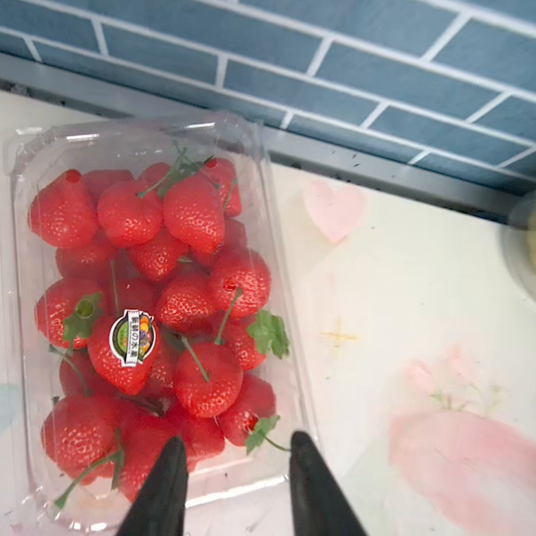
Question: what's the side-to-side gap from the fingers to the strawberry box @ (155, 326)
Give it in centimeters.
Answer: left by 4.3 centimeters

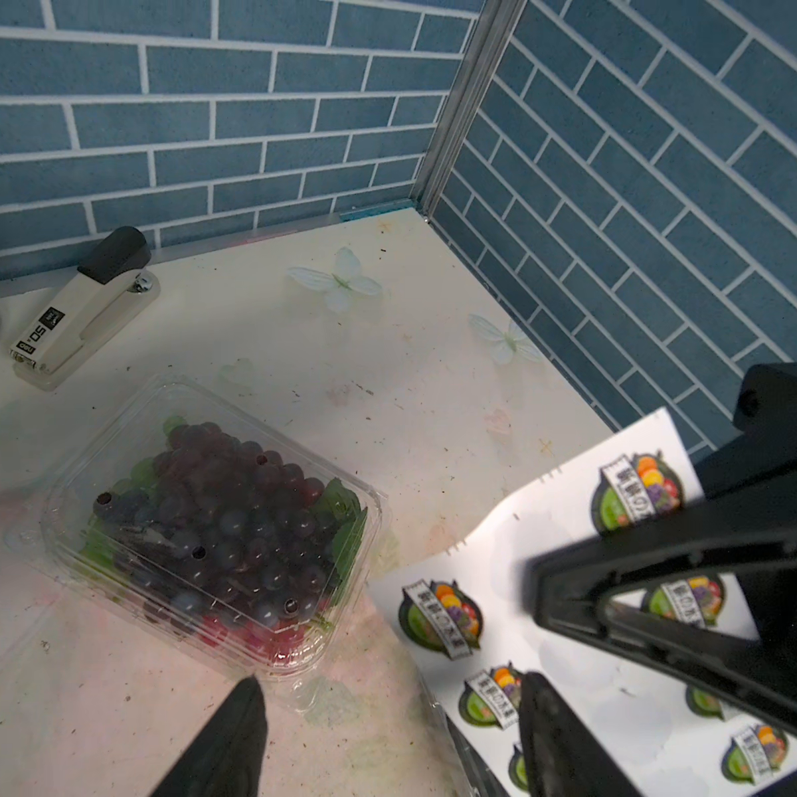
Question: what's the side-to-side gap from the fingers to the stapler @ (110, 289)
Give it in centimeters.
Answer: left by 24.2 centimeters

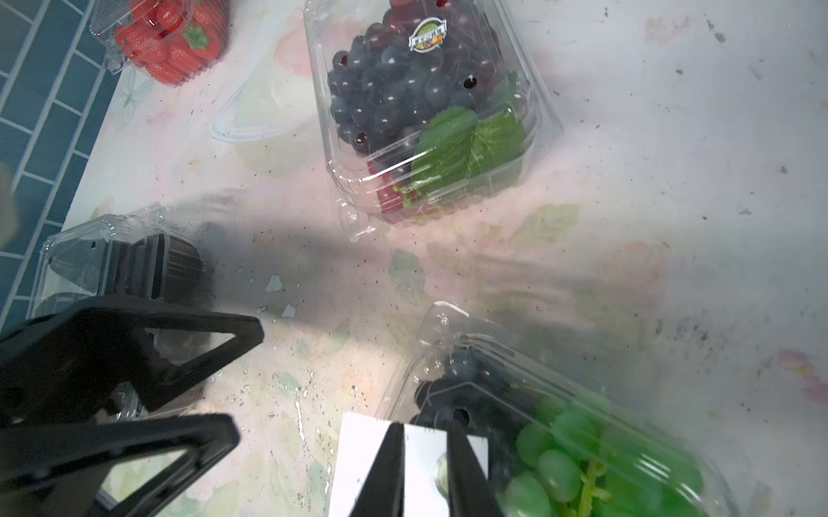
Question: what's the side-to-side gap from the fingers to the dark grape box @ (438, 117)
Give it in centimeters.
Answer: right by 1.1 centimeters

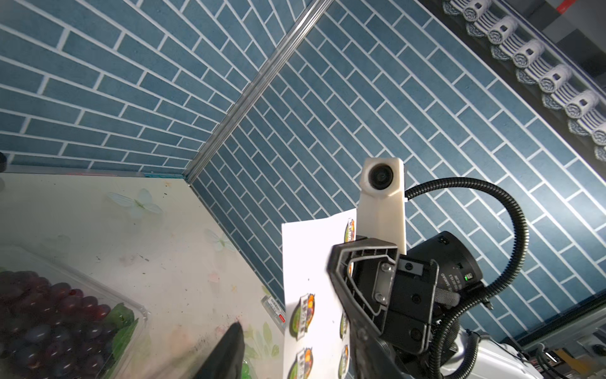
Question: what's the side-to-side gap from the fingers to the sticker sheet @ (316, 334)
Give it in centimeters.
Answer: right by 1.1 centimeters

